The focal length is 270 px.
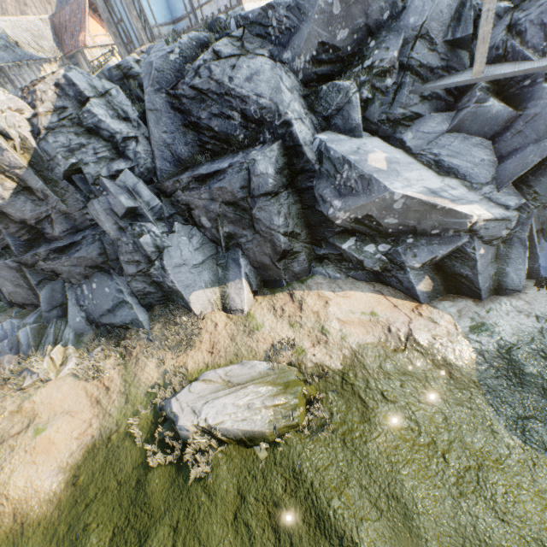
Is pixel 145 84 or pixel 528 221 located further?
pixel 528 221

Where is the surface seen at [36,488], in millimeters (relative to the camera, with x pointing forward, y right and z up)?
(6867, -5955, -5397)

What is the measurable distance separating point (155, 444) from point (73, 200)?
8201 millimetres

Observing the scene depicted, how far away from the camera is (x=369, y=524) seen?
17.7 ft

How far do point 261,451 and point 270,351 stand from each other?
254 cm

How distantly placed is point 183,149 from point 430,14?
8647 mm

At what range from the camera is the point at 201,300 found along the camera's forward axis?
382 inches

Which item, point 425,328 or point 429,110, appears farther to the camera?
point 429,110

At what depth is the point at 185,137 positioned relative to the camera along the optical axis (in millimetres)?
9352

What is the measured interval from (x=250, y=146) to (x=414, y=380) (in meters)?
8.59

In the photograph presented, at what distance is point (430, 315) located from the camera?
8805 millimetres

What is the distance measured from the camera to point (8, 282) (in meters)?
10.9

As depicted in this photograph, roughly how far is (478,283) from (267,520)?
926cm

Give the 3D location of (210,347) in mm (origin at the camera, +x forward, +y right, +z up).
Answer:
(8922, -2049, -2412)

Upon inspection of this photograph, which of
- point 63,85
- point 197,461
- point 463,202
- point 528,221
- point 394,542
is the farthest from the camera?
point 528,221

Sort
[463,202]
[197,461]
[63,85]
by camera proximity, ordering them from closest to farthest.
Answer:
[197,461], [463,202], [63,85]

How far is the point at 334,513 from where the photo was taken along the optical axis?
17.9 ft

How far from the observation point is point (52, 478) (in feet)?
23.1

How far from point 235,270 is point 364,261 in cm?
460

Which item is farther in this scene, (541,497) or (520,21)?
(520,21)

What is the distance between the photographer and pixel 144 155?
9.26m

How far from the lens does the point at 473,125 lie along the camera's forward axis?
8.74 meters

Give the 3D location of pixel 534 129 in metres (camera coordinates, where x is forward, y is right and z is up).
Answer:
(7.73, 7.38, 4.07)
